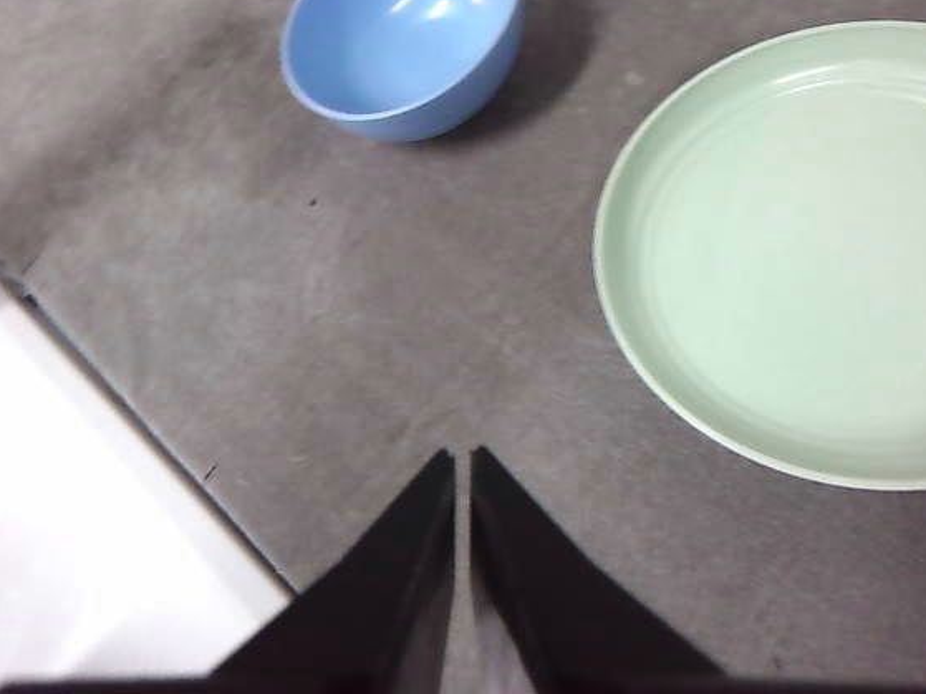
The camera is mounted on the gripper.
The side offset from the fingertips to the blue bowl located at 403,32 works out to 1.3 inches left.
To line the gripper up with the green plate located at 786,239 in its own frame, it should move 5.5 inches right and 0.9 inches down.
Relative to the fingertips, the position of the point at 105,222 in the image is higher.
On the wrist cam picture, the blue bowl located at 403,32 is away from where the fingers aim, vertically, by 2.2 inches up.
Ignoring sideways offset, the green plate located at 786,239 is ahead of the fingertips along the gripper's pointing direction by 8.1 inches.
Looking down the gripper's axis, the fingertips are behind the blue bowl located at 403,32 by 14.9 inches.
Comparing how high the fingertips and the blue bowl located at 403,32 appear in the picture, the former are lower.
